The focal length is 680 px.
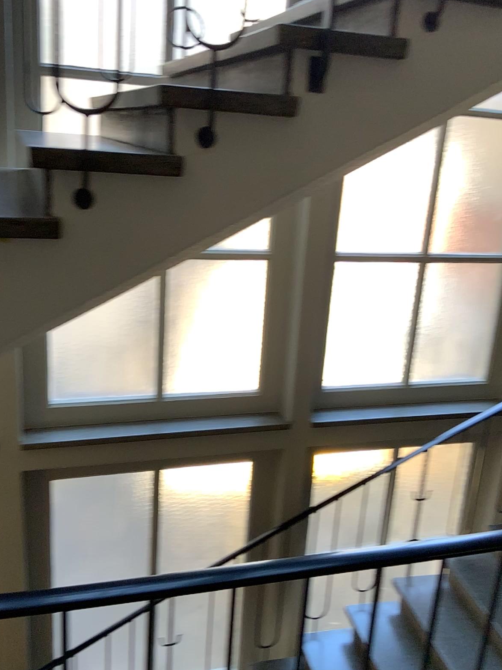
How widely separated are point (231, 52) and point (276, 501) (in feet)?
9.56

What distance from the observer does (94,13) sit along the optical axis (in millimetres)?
3279

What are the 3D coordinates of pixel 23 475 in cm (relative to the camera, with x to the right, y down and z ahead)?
(-125, 77, 377)

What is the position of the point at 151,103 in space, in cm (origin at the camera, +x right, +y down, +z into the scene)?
(-32, -75, 221)

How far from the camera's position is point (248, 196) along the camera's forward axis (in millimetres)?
1784

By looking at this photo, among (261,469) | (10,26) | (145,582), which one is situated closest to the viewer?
(145,582)

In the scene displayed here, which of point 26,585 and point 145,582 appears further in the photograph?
point 26,585

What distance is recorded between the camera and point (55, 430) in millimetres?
3839

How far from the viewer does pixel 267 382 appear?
4.14m

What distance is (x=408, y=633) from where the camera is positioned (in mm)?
3960

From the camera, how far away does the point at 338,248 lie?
13.1 feet

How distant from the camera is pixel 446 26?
5.85 ft

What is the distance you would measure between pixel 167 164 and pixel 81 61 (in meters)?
1.99

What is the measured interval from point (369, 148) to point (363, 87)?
160mm

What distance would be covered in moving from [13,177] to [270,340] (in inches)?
88.2

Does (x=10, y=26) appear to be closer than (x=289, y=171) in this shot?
No

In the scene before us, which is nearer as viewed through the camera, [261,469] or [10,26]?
[10,26]

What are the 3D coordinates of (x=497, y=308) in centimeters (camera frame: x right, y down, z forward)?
(164, -17, 449)

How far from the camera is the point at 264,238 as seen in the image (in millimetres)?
3938

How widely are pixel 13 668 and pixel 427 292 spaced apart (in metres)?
3.36

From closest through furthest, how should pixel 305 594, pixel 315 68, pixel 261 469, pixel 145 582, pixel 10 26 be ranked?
pixel 145 582 < pixel 315 68 < pixel 10 26 < pixel 261 469 < pixel 305 594

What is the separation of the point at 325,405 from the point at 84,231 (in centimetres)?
279

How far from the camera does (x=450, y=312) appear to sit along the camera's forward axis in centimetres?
437
